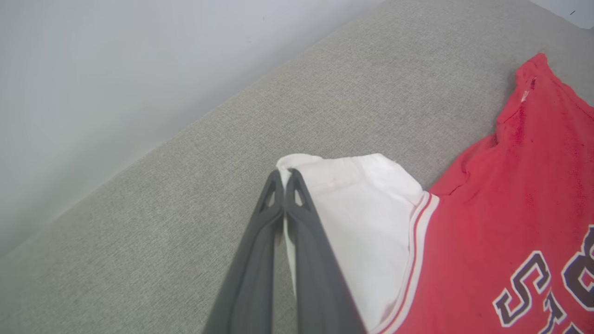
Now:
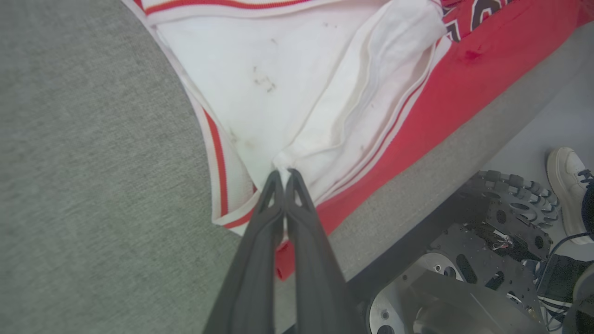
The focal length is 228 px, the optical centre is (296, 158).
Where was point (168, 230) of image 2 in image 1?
out of view
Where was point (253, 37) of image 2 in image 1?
out of view
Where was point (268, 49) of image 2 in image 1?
out of view
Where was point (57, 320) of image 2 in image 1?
out of view
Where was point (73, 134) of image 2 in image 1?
out of view
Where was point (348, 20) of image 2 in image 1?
out of view
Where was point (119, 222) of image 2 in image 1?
out of view
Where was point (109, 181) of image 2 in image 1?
out of view
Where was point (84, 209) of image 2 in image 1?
out of view
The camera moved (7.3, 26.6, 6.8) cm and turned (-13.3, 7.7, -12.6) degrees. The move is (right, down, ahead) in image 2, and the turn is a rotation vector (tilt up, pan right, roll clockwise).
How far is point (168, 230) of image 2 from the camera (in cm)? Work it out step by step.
Match in image 1: out of view, so can't triangulate
Depth by eye ~ 11.3 cm
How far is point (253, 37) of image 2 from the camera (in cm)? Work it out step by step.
Match in image 1: out of view, so can't triangulate
Depth by eye ~ 11.9 cm
